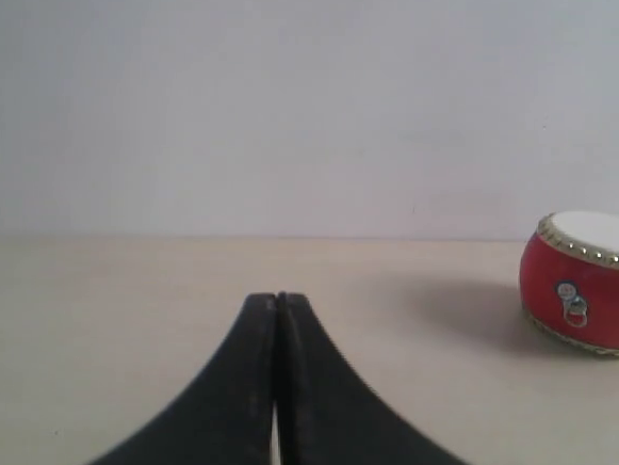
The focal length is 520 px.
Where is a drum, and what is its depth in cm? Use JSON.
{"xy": [574, 283], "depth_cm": 47.6}
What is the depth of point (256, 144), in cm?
66.2
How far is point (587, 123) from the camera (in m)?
0.68
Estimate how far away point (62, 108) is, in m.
0.63
